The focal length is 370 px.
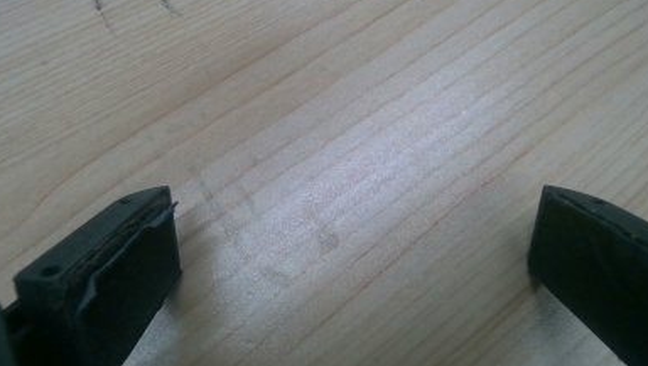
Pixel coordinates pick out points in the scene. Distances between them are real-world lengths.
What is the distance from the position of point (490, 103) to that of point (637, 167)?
0.151ft

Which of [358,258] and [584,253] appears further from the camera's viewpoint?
[358,258]

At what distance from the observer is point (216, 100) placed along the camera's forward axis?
11.4 cm

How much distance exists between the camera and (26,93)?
0.114m

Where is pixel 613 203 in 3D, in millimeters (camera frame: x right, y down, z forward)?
(83, 6, 108)

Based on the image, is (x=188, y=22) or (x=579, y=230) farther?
(x=188, y=22)

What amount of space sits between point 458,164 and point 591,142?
0.043m

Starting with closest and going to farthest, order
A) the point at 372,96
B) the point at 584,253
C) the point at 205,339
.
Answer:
the point at 584,253 → the point at 205,339 → the point at 372,96

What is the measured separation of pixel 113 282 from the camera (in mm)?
63

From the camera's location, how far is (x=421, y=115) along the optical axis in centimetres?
11.4

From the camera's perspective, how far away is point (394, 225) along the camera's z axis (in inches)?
4.03

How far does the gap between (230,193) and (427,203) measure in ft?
0.185

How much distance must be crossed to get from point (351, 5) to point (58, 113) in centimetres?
10.3

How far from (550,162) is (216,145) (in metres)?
0.100

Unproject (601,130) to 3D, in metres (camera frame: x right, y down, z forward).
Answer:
(0.086, -0.016, 0.115)

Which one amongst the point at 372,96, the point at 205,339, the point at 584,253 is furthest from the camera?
the point at 372,96

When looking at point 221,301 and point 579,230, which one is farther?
point 221,301

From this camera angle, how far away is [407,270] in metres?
0.099

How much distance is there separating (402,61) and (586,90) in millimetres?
59

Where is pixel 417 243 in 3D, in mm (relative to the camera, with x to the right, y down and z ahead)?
(26, 17, 101)

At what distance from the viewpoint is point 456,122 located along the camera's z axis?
113 mm

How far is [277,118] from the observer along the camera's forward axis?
0.112 meters

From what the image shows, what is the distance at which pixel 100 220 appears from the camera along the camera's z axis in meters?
0.068
